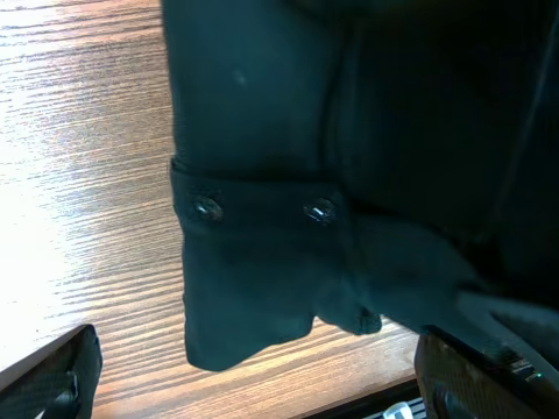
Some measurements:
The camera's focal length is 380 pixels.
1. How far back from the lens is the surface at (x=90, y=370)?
Looks like 3.5 in.
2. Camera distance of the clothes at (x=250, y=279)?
Estimated at 7.1 in.
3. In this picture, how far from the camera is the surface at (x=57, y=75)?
The camera is 6.1 in from the surface at (x=57, y=75).
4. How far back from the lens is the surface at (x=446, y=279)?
Its depth is about 6.7 in.
